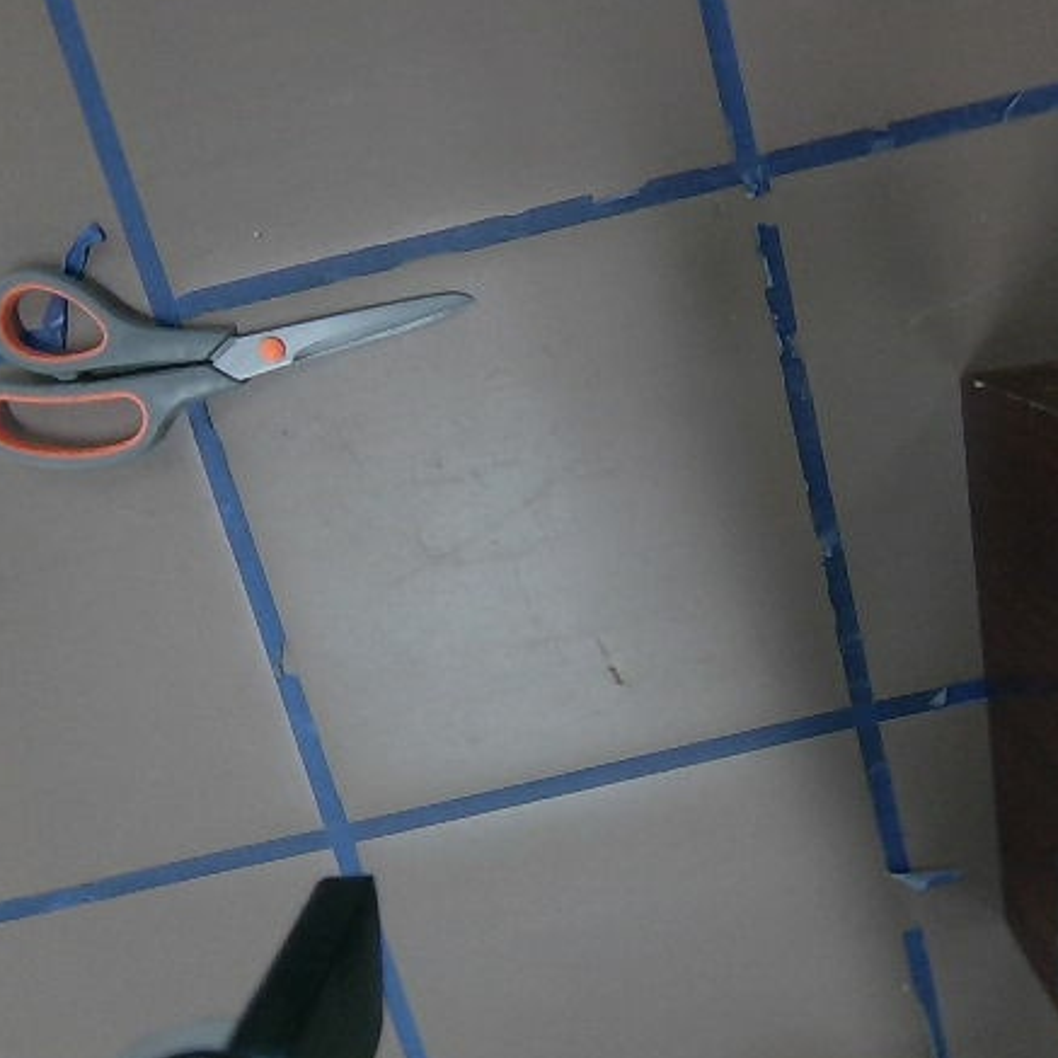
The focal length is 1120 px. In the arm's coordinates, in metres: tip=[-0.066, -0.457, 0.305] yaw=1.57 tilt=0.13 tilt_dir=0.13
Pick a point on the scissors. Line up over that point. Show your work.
Scissors: pixel (127, 374)
Spot straight below the gripper: (642, 458)
Gap right in the image ≈ -0.208 m
Gap up in the image ≈ 0.039 m
Image right, in the arm's axes = (cos(yaw), sin(yaw)) = (cos(1.57), sin(1.57)) = (0.001, 1.000)
Image up, in the arm's axes = (-sin(yaw), cos(yaw)) = (-1.000, 0.001)
Move = gap right * image right + gap up * image up = -0.208 * (0.001, 1.000) + 0.039 * (-1.000, 0.001) = (-0.039, -0.208) m
Goal = tip + move = (-0.066, -0.457) + (-0.039, -0.208) = (-0.105, -0.665) m
Distance to move = sqrt((-0.039)^2 + (-0.208)^2) = 0.212 m
Lined up already (within 0.02 m)? 0.212 >= 0.02, so no
